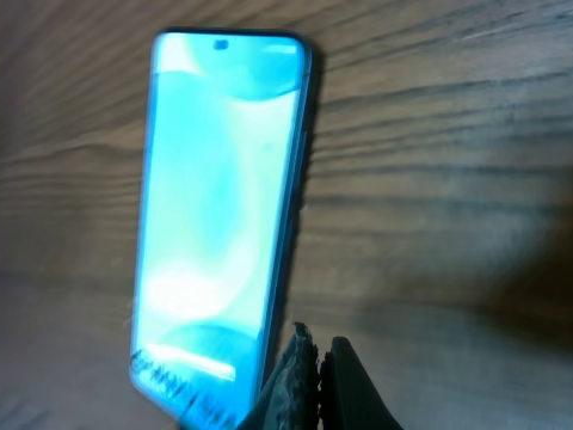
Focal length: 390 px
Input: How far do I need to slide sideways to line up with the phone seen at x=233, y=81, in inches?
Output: Best guess: 1.3 inches left.
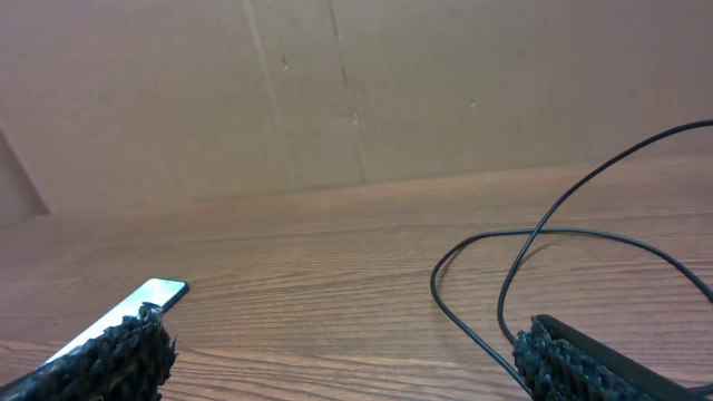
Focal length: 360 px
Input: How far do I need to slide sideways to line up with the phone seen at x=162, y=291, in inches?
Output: Best guess: 9.6 inches left.
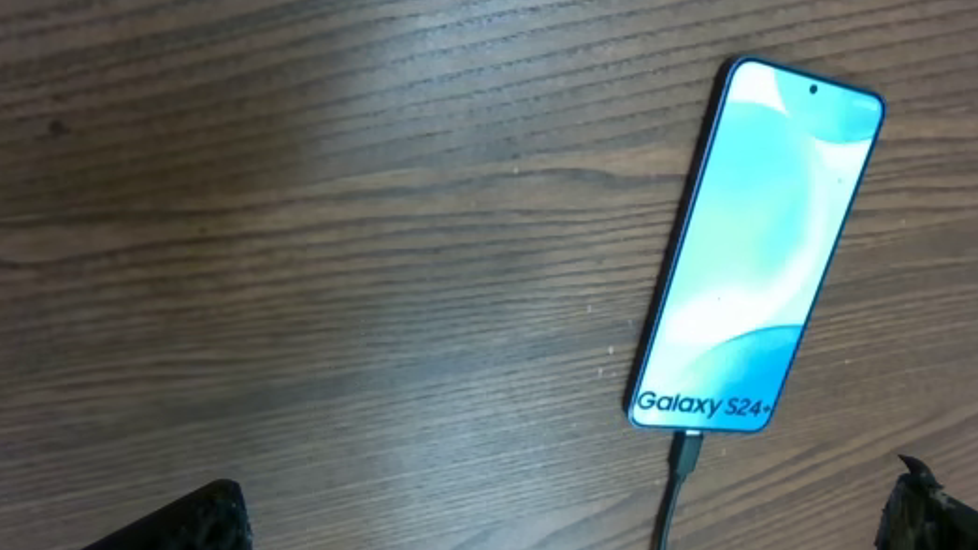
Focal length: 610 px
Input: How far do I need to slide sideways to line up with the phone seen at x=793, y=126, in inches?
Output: Best guess: 3.8 inches right.
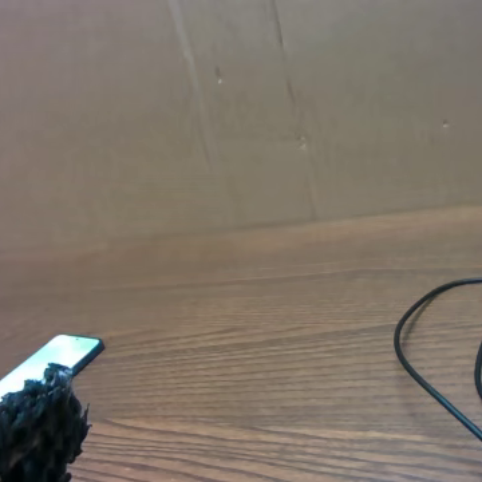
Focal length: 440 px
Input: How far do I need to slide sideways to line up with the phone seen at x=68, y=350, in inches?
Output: Best guess: 9.8 inches left.
